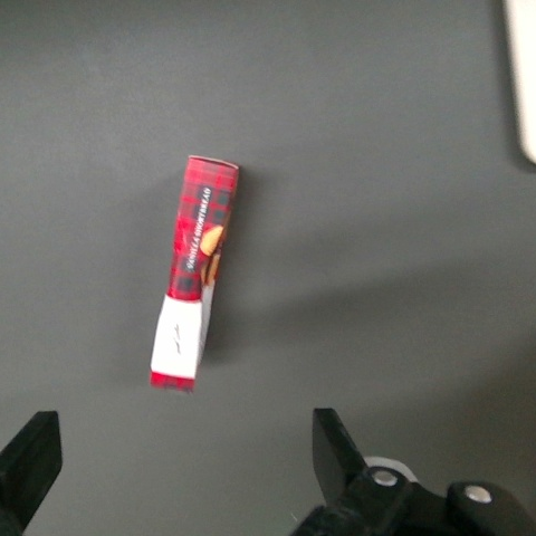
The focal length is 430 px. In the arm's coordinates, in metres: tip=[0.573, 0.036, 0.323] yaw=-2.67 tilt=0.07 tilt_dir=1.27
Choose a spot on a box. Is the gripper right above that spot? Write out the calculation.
Box: pixel (195, 274)
Where the gripper would land: (214, 269)
Gap right in the image ≈ -0.014 m
Gap up in the image ≈ 0.007 m
Image right, in the arm's axes = (cos(yaw), sin(yaw)) = (cos(-2.67), sin(-2.67)) = (-0.891, -0.454)
Image up, in the arm's axes = (-sin(yaw), cos(yaw)) = (0.454, -0.891)
Move = gap right × image right + gap up × image up = -0.014 × (-0.891, -0.454) + 0.007 × (0.454, -0.891) = (0.016, 0.000) m
Target = tip + move = (0.573, 0.036) + (0.016, 0.000) = (0.589, 0.036) m
Distance to move = √(0.016² + 0.000²) = 0.016 m
Lined up (within 0.02 m)? 0.016 < 0.02, so yes
